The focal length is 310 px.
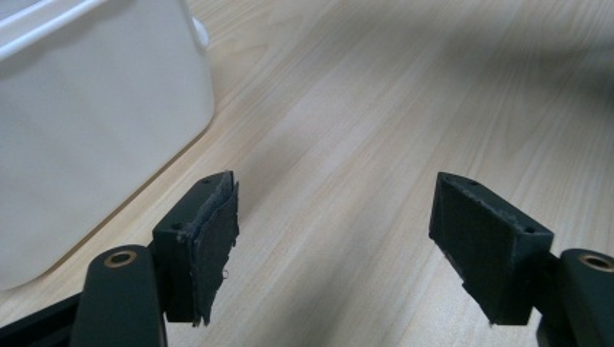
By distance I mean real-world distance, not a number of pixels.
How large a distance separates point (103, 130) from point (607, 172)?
25.2cm

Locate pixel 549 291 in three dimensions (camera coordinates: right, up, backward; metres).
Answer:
(0.053, -0.026, -0.068)

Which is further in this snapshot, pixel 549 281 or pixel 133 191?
pixel 133 191

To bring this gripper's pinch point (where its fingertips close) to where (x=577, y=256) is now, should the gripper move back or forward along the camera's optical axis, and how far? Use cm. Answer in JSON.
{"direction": "back", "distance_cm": 4.7}

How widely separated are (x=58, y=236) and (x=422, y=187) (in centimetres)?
16.8

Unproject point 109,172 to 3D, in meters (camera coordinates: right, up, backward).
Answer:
(-0.081, 0.000, -0.129)

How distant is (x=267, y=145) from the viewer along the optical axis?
17.5cm

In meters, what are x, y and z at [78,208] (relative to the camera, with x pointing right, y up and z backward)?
(-0.092, -0.015, -0.126)

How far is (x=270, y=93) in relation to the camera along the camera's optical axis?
0.639ft

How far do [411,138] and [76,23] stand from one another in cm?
15.9

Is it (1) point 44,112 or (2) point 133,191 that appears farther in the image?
(2) point 133,191

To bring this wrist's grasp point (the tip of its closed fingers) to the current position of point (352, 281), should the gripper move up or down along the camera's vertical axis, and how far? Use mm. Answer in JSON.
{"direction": "down", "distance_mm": 42}

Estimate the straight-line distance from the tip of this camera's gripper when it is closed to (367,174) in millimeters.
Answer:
61

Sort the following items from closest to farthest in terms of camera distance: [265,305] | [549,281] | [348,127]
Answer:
[549,281]
[265,305]
[348,127]

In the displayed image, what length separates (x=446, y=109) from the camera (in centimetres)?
19.4

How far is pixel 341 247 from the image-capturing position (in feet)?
0.49

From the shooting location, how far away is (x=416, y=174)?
17.0cm

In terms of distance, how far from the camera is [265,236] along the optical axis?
149 millimetres

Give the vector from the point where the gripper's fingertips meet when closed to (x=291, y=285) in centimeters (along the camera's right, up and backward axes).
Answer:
(-1.7, -4.3, -2.6)

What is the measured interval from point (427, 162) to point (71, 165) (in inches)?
6.46

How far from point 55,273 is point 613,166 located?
11.46 inches

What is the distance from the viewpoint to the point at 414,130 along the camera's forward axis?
185 mm

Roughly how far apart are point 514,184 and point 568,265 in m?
0.12

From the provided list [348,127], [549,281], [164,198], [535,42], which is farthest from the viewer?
[535,42]

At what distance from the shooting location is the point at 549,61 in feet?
0.72

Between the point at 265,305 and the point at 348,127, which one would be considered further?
the point at 348,127

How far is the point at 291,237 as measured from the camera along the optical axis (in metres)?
0.15
